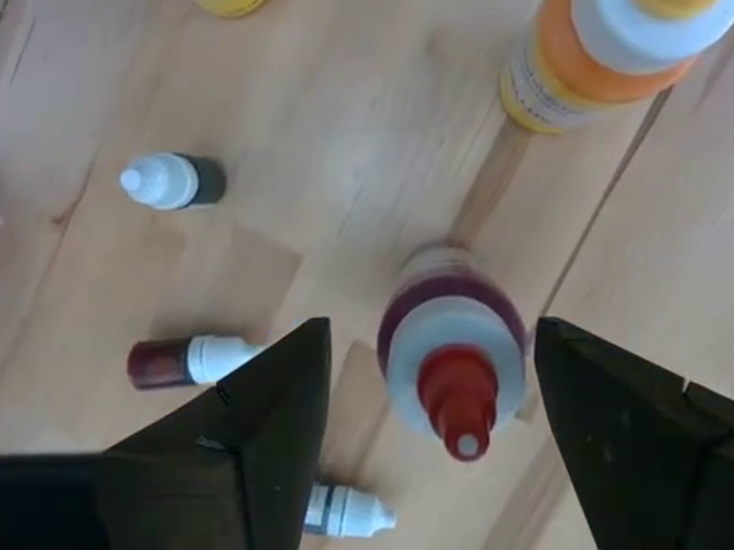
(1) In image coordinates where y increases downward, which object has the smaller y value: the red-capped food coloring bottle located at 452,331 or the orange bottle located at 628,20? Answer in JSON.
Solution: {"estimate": "the orange bottle"}
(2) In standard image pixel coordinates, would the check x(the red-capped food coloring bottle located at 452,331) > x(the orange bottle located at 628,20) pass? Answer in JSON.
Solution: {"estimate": "no"}
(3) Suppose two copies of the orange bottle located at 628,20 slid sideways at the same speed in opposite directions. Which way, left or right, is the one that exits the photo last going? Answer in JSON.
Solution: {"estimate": "left"}
